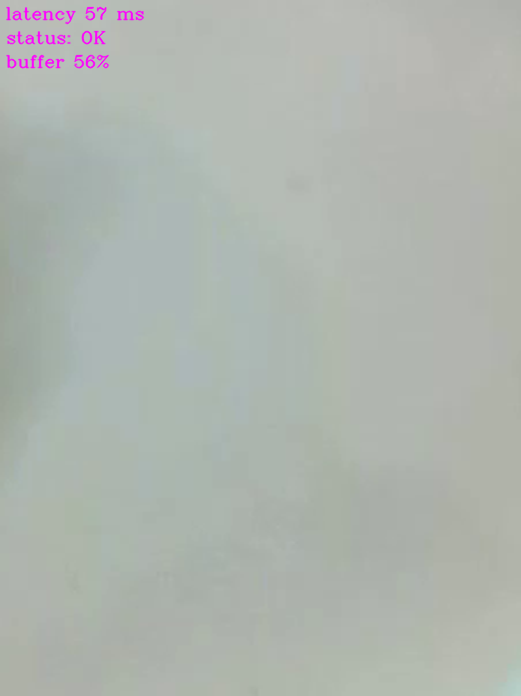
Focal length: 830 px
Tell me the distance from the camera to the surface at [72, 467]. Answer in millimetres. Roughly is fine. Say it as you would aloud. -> Two hundred ninety-five millimetres
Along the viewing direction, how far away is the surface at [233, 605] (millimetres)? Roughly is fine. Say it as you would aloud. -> Three hundred seventeen millimetres
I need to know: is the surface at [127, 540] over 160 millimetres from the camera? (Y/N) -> Y
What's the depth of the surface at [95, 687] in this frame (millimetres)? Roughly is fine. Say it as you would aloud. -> Three hundred eleven millimetres
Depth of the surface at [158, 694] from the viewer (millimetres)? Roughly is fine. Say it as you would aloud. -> Three hundred seventeen millimetres
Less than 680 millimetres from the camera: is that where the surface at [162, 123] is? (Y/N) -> Y
